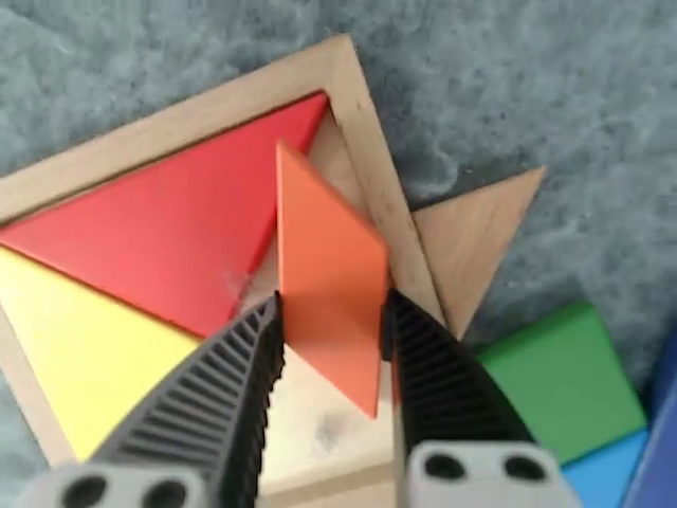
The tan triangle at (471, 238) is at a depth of 0.12 m.
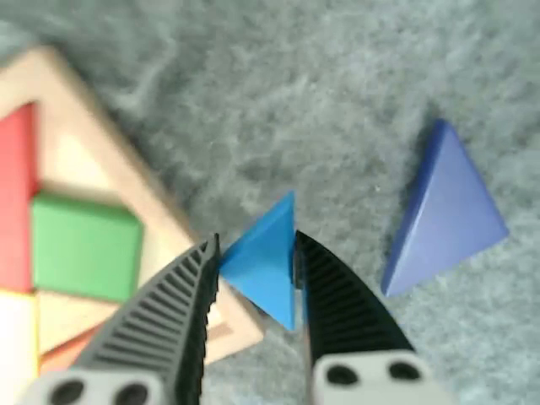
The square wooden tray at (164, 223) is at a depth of 0.13 m.
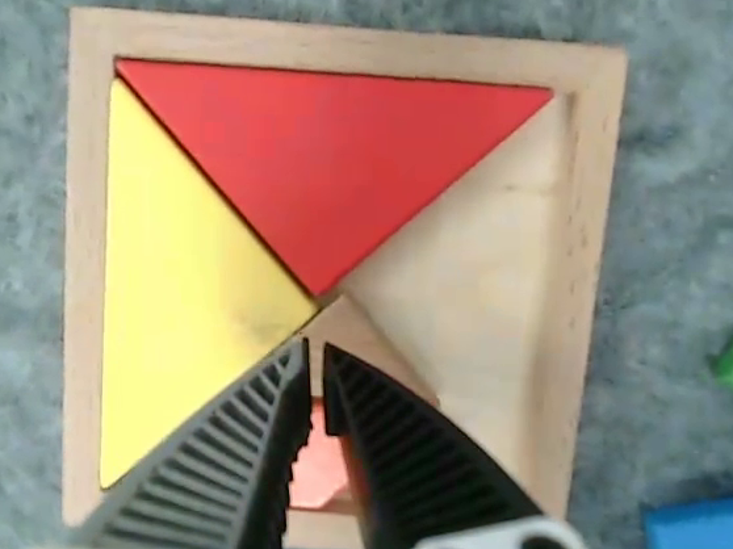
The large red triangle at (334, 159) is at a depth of 0.13 m.
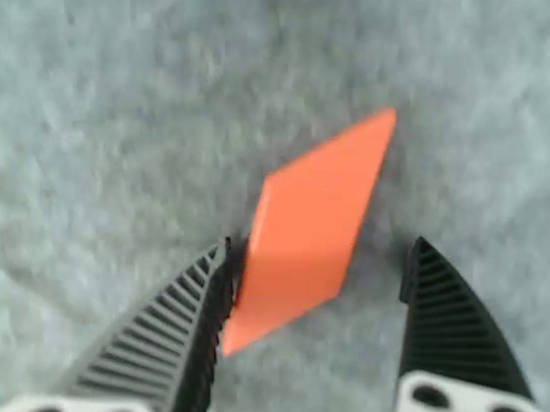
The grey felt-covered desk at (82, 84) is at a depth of 0.11 m.
